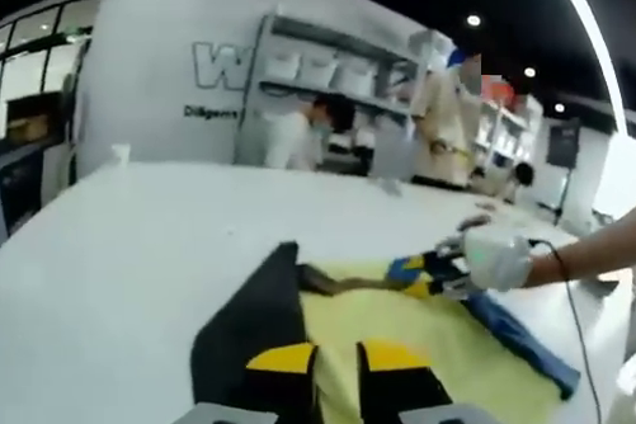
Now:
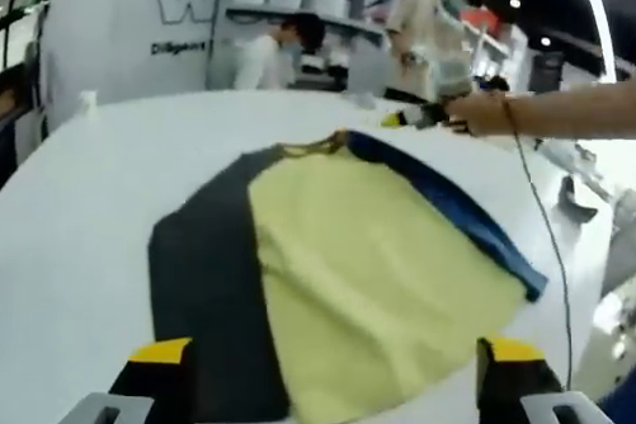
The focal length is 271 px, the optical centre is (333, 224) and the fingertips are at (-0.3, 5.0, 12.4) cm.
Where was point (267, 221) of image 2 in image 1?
[320, 342]
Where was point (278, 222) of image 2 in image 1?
[331, 344]
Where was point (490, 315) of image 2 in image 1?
[524, 416]
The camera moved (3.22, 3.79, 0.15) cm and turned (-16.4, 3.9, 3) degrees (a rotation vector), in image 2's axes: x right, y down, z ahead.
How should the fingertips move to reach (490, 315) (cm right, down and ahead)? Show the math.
Match in image 1: (524, 416)
Lens distortion: too large to triangulate
Depth ≈ 24.5 cm
Right of the camera ≈ 16.9 cm
Down from the camera ≈ 9.9 cm
From the fingertips = (right, down, depth) − fingertips = (16.9, 9.9, 24.5) − (-0.3, 5.0, 12.4) = (17.2, 4.9, 12.1) cm
Is that point where the fingertips would close? no
